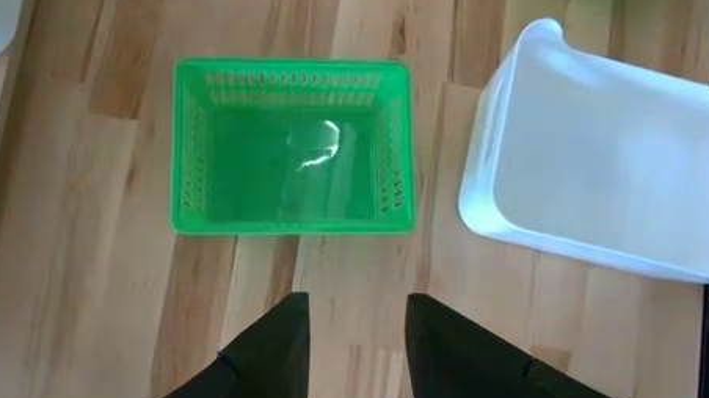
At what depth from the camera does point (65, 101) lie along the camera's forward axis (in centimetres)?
36.2

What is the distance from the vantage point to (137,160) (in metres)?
0.363

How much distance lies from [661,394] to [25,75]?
530mm

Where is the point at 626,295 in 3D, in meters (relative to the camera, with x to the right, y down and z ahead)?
(0.207, 0.074, 0.397)

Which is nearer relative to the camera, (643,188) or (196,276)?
(196,276)

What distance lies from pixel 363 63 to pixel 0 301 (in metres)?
0.299

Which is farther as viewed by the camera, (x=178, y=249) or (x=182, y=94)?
(x=178, y=249)

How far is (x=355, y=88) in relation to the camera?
363 mm

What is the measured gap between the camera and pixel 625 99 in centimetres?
40.4

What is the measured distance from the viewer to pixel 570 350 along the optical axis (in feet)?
1.258

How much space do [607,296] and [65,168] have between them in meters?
0.415

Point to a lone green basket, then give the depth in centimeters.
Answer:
(292, 148), 38.0 centimeters

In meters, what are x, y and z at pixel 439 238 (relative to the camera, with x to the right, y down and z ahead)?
(0.063, 0.030, 0.385)

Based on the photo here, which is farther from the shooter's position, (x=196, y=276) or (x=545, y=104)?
(x=545, y=104)

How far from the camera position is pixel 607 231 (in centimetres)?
40.2

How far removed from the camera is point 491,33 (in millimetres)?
420

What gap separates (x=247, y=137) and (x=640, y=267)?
0.292 m

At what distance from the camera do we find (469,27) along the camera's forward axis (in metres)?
0.419
